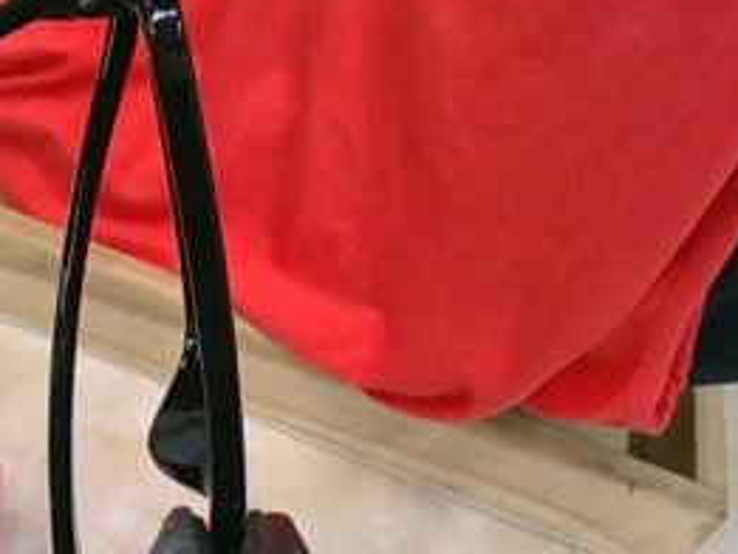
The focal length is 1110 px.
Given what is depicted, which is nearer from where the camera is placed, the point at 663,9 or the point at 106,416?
the point at 663,9

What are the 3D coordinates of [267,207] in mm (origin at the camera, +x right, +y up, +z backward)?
(-45, 30, -491)

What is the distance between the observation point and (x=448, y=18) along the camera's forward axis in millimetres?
428

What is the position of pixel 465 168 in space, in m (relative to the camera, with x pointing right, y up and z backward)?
(0.035, 0.040, -0.426)

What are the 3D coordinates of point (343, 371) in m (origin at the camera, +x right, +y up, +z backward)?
(-0.011, -0.039, -0.454)

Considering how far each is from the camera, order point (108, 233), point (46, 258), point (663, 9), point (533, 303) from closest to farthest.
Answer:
point (663, 9)
point (533, 303)
point (46, 258)
point (108, 233)

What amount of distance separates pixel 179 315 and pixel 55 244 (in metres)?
0.060

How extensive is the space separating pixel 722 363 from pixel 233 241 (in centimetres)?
21.2

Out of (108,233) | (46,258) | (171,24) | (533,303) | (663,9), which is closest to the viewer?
(171,24)

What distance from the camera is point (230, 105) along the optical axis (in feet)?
1.629

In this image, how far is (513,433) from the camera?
1.575ft

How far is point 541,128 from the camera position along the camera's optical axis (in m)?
0.396

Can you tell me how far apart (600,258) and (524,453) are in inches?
5.45

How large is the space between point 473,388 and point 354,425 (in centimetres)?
9.8

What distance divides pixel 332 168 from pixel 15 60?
15.6 cm

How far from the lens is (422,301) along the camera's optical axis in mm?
441

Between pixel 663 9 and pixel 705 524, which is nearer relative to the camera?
pixel 663 9

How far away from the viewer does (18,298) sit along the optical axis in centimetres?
47.9

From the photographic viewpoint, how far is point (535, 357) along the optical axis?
389mm

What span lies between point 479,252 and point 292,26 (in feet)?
0.443

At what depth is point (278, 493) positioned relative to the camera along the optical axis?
0.474 meters

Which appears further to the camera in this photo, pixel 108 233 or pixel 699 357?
pixel 108 233

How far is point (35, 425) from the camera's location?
45.5 cm
